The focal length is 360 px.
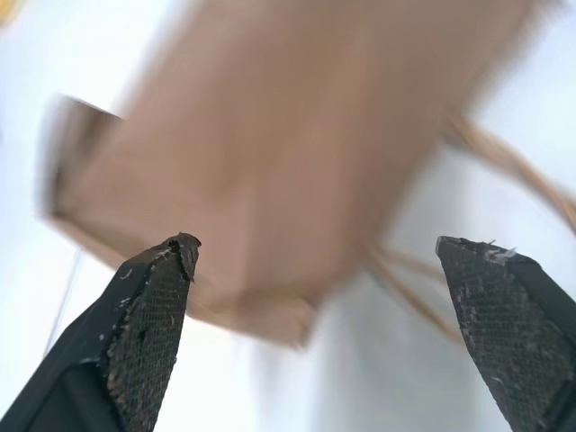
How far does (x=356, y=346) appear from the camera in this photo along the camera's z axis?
0.164 meters

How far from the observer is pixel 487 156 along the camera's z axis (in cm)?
16.6

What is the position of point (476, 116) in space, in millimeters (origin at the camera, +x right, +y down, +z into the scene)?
(93, -49, 172)

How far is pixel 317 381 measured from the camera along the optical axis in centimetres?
16.9

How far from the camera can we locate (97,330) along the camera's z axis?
6.0 centimetres

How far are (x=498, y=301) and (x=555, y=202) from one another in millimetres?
106

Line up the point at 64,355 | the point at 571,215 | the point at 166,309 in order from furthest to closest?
the point at 571,215 → the point at 166,309 → the point at 64,355

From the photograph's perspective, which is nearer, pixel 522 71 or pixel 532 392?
pixel 532 392

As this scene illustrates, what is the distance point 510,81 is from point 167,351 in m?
0.190

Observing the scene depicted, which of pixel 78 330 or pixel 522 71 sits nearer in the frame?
pixel 78 330

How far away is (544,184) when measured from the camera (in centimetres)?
15.3

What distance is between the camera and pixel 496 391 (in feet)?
0.249

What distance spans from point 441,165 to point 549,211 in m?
0.049

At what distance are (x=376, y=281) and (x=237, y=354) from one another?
0.277 feet

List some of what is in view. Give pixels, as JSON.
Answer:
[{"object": "bag", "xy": [280, 153]}]

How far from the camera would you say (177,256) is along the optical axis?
0.296 feet

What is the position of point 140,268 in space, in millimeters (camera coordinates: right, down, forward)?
(-31, 11, 75)

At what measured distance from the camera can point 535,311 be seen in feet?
0.207
